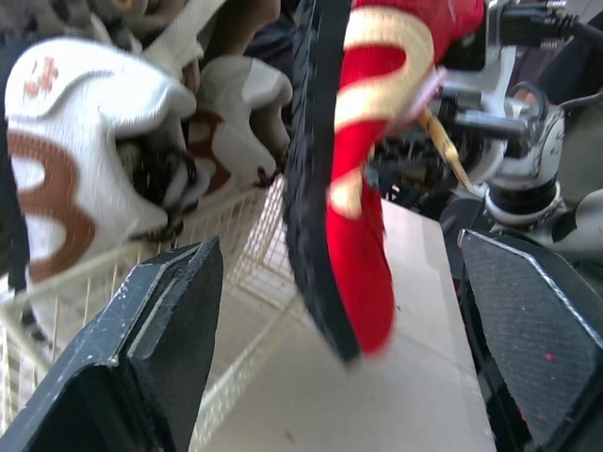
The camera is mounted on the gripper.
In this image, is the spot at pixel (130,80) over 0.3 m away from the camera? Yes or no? No
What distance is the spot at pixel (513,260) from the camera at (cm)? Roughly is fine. About 8 cm
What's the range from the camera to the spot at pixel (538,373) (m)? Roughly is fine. About 0.07 m
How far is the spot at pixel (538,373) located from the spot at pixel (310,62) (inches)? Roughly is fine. About 4 in
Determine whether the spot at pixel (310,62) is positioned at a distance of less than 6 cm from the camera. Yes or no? No
